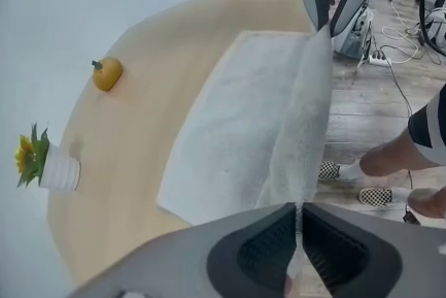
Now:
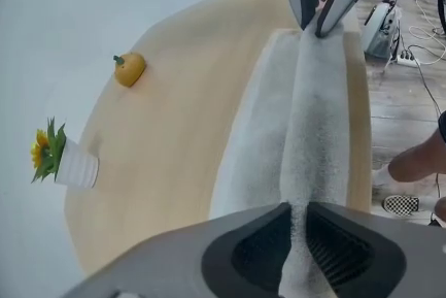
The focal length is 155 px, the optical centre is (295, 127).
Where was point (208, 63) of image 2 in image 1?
[179, 68]
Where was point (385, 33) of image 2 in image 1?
[357, 34]
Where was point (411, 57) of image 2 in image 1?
[383, 56]
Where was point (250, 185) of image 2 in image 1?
[210, 170]
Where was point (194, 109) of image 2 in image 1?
[166, 110]
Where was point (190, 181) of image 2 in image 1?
[162, 172]
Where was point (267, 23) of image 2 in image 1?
[233, 30]
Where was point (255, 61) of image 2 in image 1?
[219, 66]
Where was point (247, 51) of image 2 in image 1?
[213, 56]
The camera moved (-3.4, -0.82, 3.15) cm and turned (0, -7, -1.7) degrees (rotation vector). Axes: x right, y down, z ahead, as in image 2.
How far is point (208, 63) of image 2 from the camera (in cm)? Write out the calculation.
Match in image 1: (179, 68)
Lens distortion: too large to triangulate
Depth ≈ 23.3 cm
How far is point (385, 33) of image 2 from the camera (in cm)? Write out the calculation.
Match in image 1: (357, 34)
Lens distortion: too large to triangulate
Depth ≈ 84.4 cm
